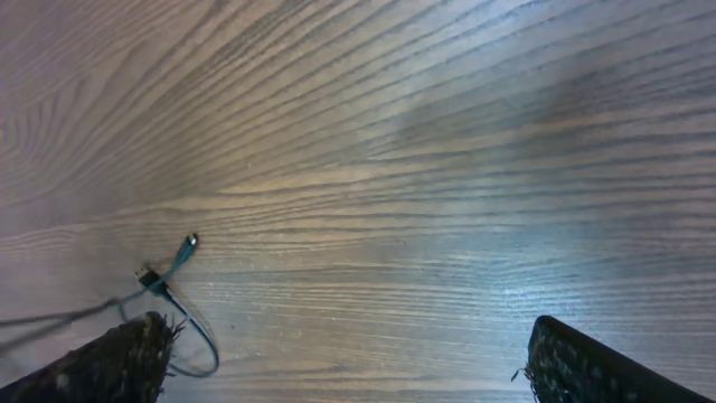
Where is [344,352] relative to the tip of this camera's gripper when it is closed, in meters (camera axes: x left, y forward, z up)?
(0.009, 0.195, -0.087)

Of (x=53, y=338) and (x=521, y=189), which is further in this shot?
(x=53, y=338)

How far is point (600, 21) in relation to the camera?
0.491 feet

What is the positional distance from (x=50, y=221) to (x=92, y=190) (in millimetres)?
120

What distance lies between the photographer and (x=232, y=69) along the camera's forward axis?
0.238 meters

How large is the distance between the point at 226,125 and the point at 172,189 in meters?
0.093

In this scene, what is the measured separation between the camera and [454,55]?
0.178 meters

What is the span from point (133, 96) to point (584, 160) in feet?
1.035

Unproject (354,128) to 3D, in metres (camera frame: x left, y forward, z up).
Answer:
(0.000, 0.215, 0.042)

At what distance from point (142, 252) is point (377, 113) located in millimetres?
297

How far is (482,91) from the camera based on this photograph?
0.178m

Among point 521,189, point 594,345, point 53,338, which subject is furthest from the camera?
point 53,338

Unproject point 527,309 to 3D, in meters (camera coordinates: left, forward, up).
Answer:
(-0.100, 0.210, -0.064)

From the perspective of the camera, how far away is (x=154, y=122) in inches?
11.34

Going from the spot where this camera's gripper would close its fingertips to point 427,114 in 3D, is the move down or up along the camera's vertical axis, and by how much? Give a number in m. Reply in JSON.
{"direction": "up", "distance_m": 0.080}

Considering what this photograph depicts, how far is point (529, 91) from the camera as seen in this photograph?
17.0 cm

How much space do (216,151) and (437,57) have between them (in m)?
0.174

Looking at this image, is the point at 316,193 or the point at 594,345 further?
the point at 316,193

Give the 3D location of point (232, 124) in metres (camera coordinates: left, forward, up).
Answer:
(0.086, 0.255, 0.053)

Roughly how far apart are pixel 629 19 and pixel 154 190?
0.344 m

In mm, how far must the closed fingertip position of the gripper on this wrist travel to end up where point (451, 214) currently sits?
129

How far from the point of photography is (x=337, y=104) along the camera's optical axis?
0.214 m

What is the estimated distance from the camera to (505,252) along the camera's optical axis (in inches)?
8.00

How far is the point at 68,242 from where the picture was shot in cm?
43.0

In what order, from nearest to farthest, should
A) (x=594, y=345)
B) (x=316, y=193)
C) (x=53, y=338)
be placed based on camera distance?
1. (x=594, y=345)
2. (x=316, y=193)
3. (x=53, y=338)

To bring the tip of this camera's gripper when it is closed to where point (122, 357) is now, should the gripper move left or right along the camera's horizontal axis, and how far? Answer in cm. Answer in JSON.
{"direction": "left", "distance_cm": 4.8}

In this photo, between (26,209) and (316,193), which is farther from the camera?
(26,209)
